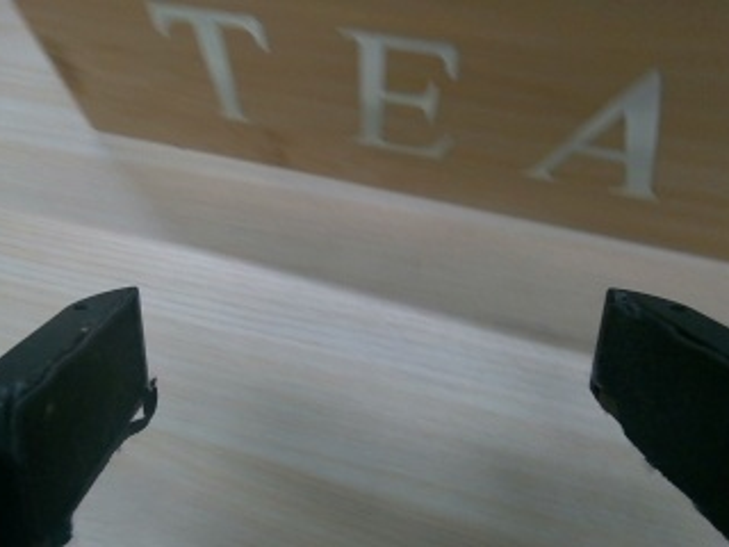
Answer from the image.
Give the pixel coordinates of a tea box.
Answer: x=479, y=92
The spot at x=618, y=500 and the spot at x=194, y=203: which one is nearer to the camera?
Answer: The spot at x=618, y=500, by the look of it.
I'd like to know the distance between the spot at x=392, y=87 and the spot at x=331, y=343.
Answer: The distance is about 6.8 cm.
